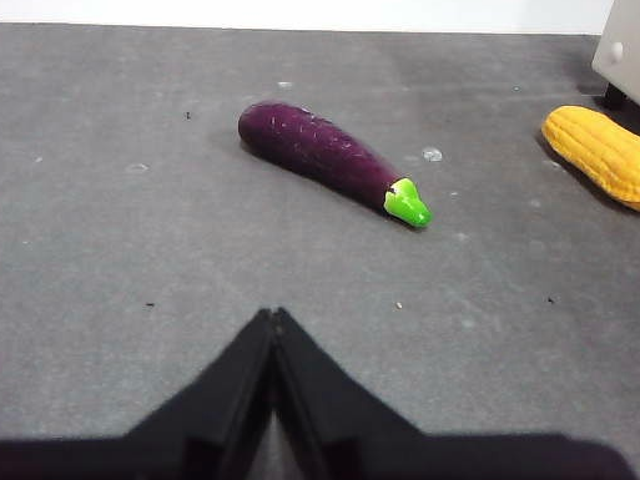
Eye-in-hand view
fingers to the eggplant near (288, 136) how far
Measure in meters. The straight-line distance between the gripper tips and the eggplant near (288, 136) is 0.296 m.
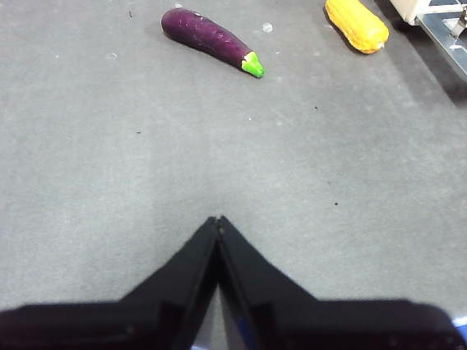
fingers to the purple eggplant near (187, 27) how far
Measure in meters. The straight-line distance between the gripper tips and the purple eggplant near (187, 27) is 0.435 m.
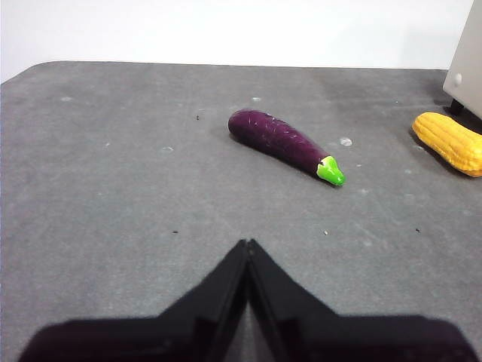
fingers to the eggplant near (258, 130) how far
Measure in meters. The straight-line distance between the gripper tips and the eggplant near (258, 130) is 0.298 m.
